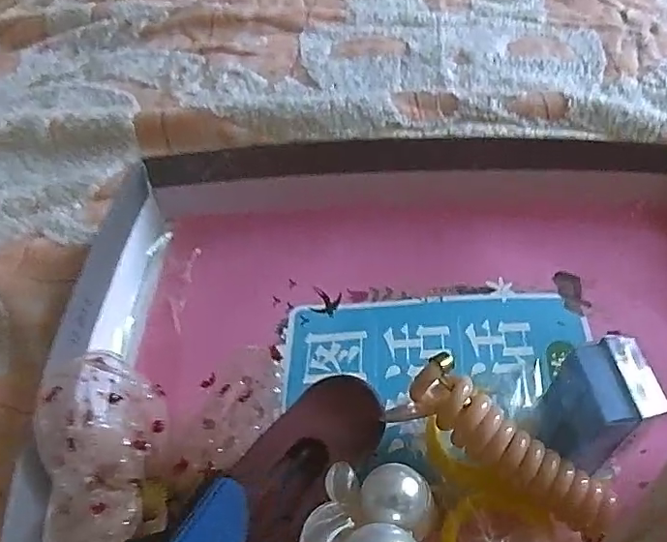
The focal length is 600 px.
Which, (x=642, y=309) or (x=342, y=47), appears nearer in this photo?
(x=642, y=309)

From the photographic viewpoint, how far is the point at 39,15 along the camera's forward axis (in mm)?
530

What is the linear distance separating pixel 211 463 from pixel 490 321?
122mm

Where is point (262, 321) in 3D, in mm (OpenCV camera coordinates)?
(-30, 21, 251)

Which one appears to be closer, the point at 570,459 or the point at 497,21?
the point at 570,459

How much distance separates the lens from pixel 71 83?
0.427 meters

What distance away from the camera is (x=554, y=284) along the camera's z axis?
0.807 ft

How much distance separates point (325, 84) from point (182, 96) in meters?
0.098

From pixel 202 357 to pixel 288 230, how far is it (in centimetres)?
7.6

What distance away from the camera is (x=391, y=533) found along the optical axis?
15.1 cm

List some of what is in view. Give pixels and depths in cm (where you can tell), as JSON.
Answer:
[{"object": "spiral hair tie", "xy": [530, 454]}, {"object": "bed", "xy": [472, 33], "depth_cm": 42.1}]

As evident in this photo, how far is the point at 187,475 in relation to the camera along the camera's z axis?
0.179 metres

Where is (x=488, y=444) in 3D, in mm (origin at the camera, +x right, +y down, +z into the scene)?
(45, 51, 166)

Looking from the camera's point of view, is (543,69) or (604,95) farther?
(543,69)

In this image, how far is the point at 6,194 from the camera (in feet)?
1.116

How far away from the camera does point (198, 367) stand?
0.238 metres

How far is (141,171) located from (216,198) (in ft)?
0.132

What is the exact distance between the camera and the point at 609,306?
0.234 meters
